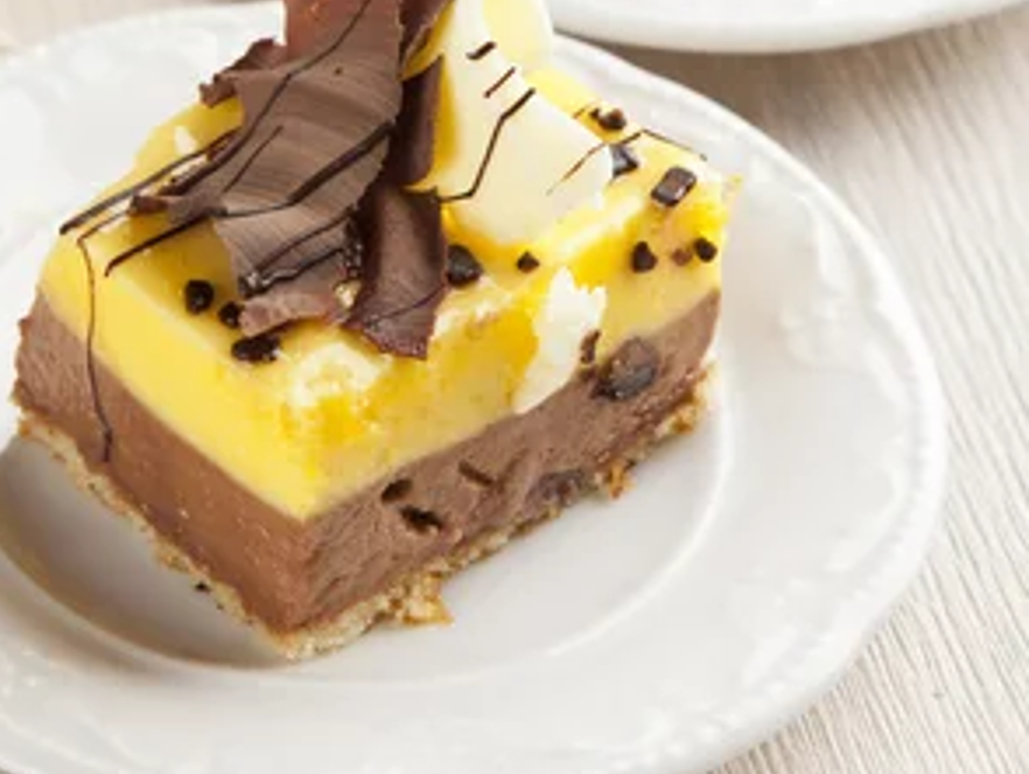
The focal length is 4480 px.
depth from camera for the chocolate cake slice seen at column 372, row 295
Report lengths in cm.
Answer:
Maybe 58.6 cm.
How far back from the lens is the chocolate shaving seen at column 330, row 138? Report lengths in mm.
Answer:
The chocolate shaving seen at column 330, row 138 sits about 596 mm away.
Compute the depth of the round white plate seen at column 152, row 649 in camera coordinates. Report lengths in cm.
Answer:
Close to 59.0 cm.
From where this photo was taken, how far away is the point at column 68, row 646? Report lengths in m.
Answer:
It's 0.585 m away.
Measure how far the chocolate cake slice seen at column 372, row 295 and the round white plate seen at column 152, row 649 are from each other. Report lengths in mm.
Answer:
Straight line: 55 mm.
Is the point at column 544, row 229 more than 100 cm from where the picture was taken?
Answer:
no
